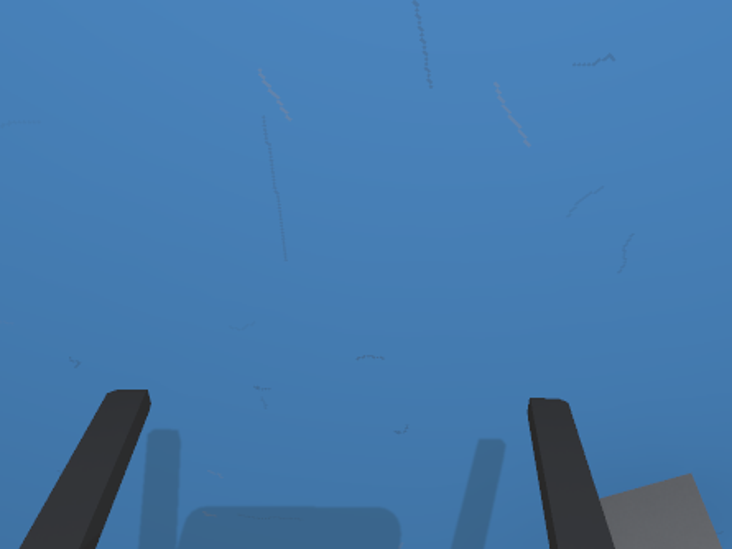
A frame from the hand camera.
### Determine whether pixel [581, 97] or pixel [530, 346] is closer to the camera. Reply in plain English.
Looks like pixel [581, 97].

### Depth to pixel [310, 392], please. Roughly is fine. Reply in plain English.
Estimated at 16 centimeters.

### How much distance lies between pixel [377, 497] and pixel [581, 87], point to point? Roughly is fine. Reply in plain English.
It comes to 11 centimeters.

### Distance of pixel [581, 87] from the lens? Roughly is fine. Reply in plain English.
Estimated at 11 centimeters.

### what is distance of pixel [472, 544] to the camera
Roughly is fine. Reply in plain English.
About 19 centimeters.

